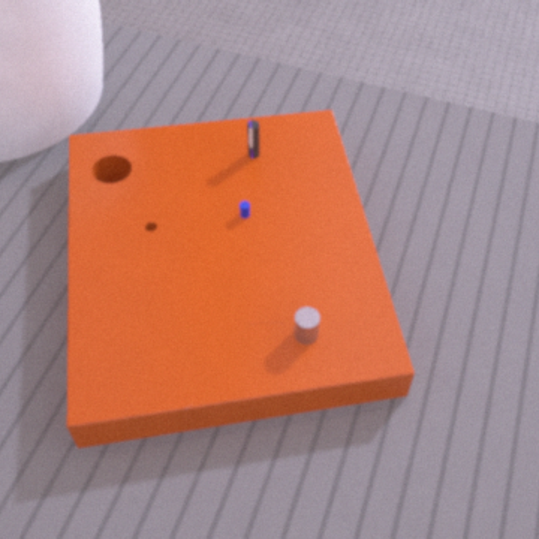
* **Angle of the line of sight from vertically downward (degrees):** 37
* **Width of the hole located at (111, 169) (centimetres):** 2
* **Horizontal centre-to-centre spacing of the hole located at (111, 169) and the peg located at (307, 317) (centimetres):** 13
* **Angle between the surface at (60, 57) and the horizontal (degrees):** 85
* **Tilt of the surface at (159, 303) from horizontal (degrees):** 0
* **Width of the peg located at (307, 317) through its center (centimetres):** 1
